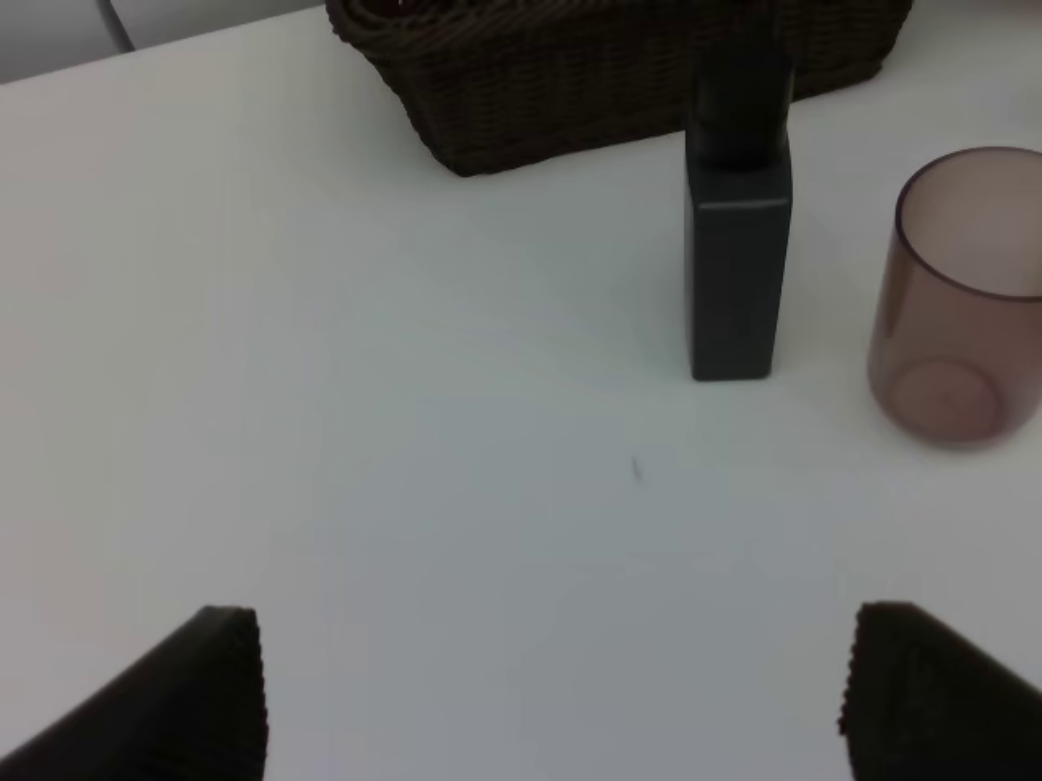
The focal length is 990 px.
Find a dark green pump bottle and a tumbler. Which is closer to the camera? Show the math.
Dark green pump bottle: pixel (741, 244), depth ≈ 35.6 cm
Tumbler: pixel (959, 300), depth ≈ 31.6 cm
Comparison: 31.6 < 35.6
Answer: tumbler
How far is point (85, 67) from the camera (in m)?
0.605
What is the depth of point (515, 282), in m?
0.471
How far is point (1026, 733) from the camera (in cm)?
8.5
